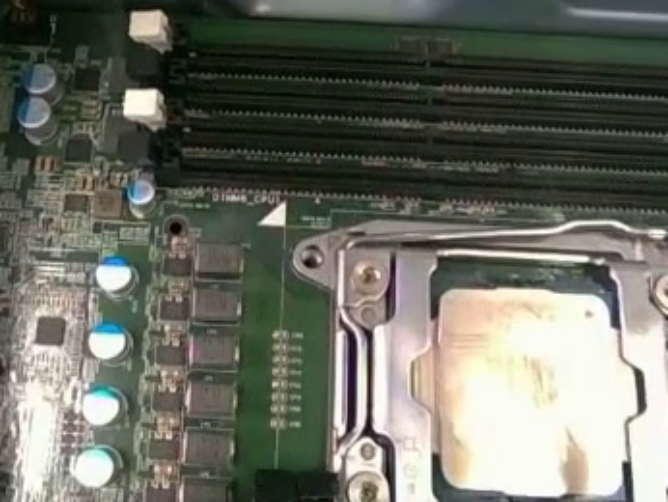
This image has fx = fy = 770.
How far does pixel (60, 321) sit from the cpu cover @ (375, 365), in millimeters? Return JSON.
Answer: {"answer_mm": 71}
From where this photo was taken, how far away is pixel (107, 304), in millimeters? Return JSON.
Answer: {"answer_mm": 171}
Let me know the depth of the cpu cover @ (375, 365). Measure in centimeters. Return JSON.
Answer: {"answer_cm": 17.1}
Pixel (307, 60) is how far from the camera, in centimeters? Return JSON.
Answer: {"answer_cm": 18.9}
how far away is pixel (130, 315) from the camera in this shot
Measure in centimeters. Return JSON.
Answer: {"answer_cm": 17.1}
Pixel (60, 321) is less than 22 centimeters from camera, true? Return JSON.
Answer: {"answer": true}
